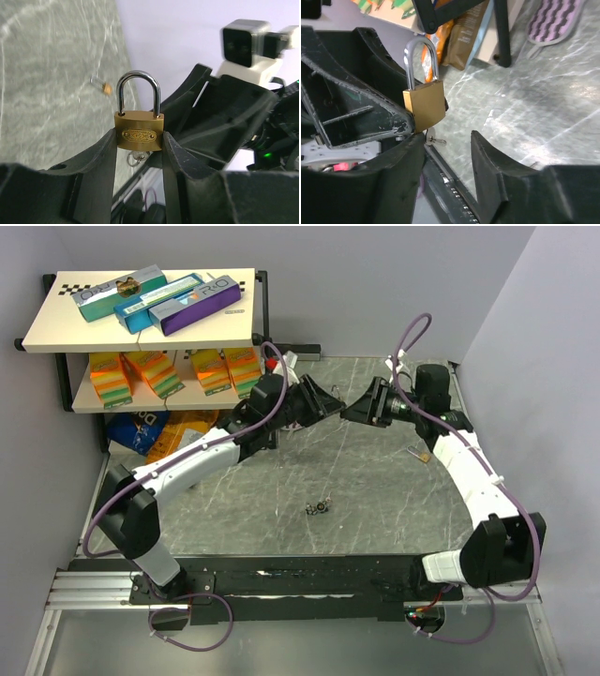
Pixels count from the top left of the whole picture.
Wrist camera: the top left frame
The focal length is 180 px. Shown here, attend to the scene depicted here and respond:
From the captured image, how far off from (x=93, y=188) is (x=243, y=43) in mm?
191

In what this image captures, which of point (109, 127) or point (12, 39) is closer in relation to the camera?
point (12, 39)

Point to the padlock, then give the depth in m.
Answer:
(139, 134), 0.139 m

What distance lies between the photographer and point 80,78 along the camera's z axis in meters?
0.449

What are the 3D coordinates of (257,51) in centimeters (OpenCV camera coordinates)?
(10.9, -6.2, 18.3)

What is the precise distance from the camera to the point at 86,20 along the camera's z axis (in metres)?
0.483

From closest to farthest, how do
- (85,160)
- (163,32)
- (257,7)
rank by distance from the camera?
(85,160)
(257,7)
(163,32)

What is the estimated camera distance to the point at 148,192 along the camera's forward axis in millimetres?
653

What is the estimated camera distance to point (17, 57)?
329mm

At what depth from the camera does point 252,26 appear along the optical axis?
0.177m

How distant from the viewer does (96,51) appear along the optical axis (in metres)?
0.507

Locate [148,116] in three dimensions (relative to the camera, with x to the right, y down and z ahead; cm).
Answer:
(0.0, 0.3, 13.6)

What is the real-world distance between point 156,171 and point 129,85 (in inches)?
13.84

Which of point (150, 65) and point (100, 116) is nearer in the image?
point (100, 116)

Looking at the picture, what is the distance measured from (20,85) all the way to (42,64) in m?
0.066

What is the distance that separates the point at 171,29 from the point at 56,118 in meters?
0.439

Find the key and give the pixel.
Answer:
(136, 158)

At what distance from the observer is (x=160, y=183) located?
73.8 centimetres

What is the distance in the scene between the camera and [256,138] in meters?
0.225
